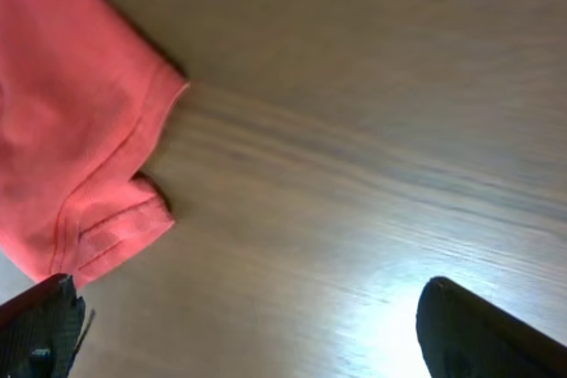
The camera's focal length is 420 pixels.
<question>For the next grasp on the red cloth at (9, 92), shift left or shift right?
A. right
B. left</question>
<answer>B</answer>
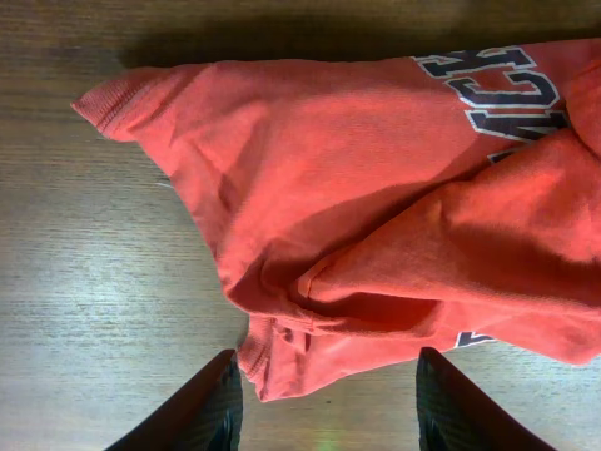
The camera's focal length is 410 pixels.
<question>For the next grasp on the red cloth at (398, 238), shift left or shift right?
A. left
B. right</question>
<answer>B</answer>
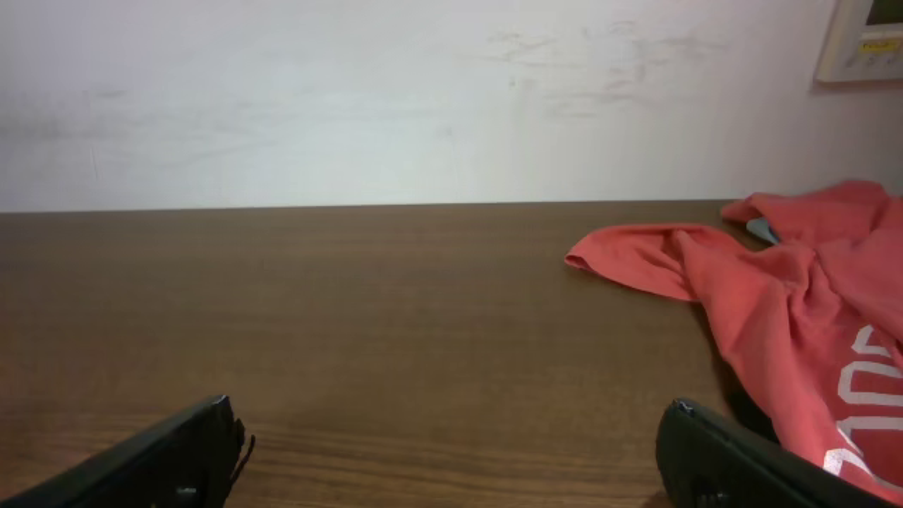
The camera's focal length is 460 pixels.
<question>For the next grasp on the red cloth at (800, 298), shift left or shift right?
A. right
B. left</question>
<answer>A</answer>
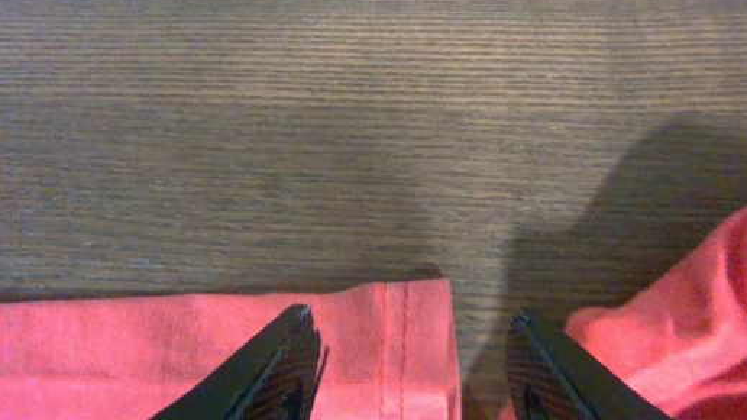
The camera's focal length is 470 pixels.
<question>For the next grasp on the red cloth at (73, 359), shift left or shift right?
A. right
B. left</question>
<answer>B</answer>
